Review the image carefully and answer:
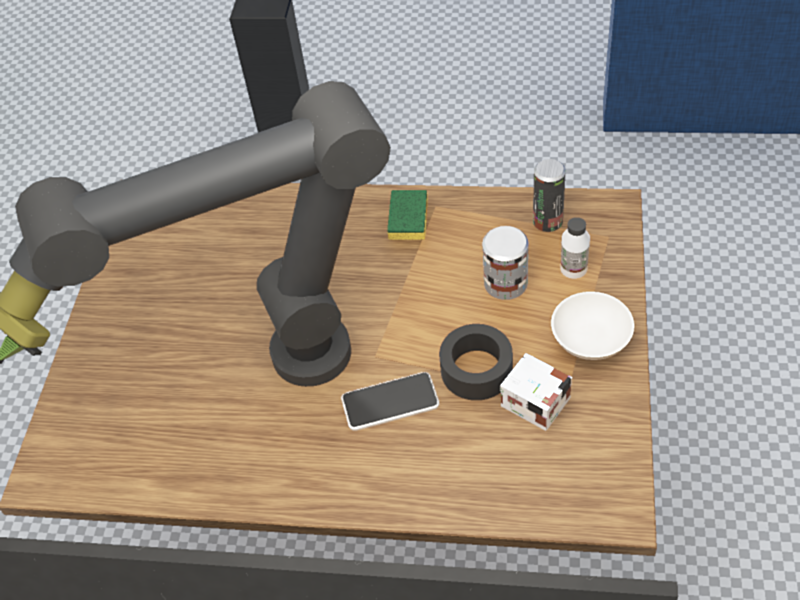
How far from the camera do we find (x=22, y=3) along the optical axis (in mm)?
3725

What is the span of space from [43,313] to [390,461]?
1555 millimetres

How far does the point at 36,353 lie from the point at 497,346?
2.259ft

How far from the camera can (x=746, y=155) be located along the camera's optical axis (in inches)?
117.17

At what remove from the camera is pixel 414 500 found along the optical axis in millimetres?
1566

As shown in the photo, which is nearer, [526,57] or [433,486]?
[433,486]

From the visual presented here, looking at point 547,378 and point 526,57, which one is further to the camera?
point 526,57

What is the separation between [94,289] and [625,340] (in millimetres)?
920

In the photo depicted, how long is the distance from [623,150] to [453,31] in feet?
2.474

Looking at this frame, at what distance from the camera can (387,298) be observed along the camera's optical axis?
180.6 cm

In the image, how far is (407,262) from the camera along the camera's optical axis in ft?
6.077

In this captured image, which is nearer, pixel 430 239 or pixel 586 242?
pixel 586 242

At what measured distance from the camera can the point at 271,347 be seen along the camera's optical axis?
171.9 cm

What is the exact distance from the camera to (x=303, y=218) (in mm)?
1487

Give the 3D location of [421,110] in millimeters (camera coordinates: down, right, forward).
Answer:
(-572, 65, 3206)

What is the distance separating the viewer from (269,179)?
4.586ft

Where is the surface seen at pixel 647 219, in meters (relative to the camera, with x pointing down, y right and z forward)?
(-0.217, 0.666, 2.860)
